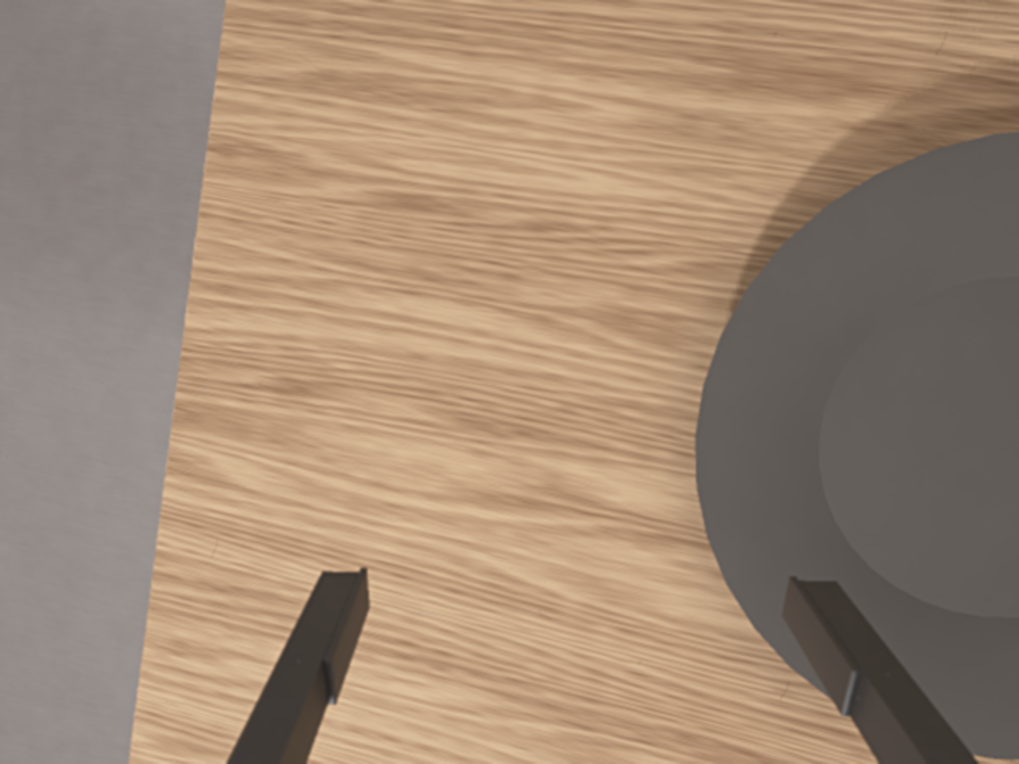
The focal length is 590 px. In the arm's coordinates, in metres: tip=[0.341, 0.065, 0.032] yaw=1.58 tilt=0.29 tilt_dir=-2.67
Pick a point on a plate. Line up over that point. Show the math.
Plate: at (884, 428)
Spot straight below the gripper: (584, 485)
Error right in the picture ≈ 0.100 m
Error up in the picture ≈ 0.025 m
Picture right, in the arm's axes = (cos(yaw), sin(yaw)) = (cos(1.58), sin(1.58)) = (-0.009, 1.000)
Picture up, in the arm's axes = (-sin(yaw), cos(yaw)) = (-1.000, -0.009)
Move = error right × picture right + error up × picture up = 0.100 × (-0.009, 1.000) + 0.025 × (-1.000, -0.009) = (-0.026, 0.100) m
Target = tip + move = (0.341, 0.065) + (-0.026, 0.100) = (0.315, 0.165) m
Distance to move = √((-0.026)² + 0.100²) = 0.103 m
Lined up already (within 0.02 m)? 0.103 ≥ 0.02, so no
